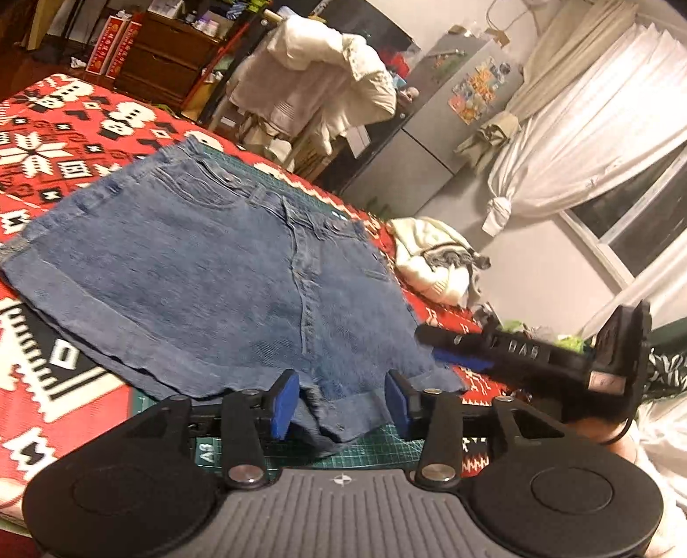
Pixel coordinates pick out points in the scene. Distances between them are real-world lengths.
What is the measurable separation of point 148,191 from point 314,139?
0.956 metres

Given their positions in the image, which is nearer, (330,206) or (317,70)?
(330,206)

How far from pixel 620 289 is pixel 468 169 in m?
1.204

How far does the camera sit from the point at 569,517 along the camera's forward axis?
3.4cm

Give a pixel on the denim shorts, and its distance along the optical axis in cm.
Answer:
(211, 277), 26.5 cm

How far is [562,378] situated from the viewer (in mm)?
172

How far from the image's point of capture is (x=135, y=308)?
0.201 m

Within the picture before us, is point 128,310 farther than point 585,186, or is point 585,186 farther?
point 585,186

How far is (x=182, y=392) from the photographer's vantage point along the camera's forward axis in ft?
0.606

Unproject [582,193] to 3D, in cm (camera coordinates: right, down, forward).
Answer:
(113.0, -43.0, 121.7)

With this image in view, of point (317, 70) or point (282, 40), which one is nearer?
point (282, 40)

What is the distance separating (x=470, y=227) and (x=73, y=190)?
6.133ft

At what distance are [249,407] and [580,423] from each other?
227mm

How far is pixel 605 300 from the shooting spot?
1.094 m

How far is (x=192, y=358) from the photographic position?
209mm

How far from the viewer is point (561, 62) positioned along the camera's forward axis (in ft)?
4.196

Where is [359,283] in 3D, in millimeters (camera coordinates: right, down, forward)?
(21, 6, 428)

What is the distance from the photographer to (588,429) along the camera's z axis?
0.549ft
